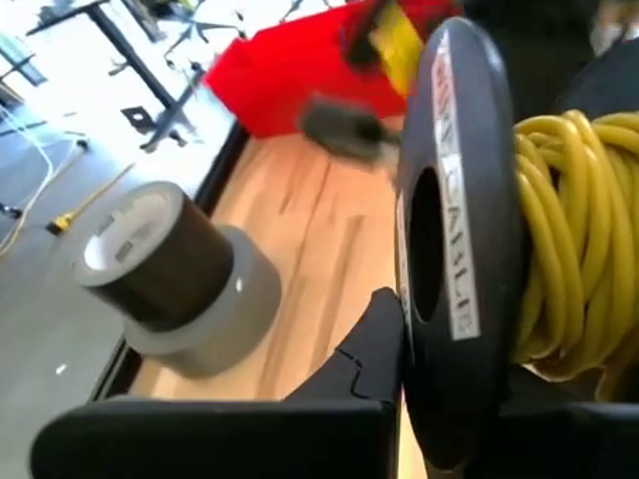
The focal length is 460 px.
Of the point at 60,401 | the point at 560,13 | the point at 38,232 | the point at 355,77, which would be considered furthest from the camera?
the point at 38,232

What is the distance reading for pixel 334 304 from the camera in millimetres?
397

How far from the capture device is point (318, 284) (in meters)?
0.420

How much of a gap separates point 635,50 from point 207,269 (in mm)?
334

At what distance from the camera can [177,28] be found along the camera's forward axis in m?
3.436

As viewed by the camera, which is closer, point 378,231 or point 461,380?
point 461,380

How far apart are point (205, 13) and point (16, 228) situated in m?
1.970

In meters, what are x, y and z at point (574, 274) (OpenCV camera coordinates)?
(0.043, 0.006, 0.074)

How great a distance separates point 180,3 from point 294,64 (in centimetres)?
336.5

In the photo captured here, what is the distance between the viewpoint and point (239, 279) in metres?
0.393

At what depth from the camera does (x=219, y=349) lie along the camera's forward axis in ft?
1.269

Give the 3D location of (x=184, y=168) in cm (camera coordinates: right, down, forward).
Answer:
(-72.0, -37.9, 252.2)

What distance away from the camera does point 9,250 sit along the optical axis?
9.036ft

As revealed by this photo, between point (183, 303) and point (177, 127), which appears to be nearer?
point (183, 303)

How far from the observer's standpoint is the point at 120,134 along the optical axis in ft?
10.680

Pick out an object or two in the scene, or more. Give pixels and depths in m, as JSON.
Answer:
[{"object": "black spool", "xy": [457, 197], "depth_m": 0.062}]

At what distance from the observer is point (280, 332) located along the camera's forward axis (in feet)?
1.322

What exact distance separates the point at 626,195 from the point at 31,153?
13.899ft
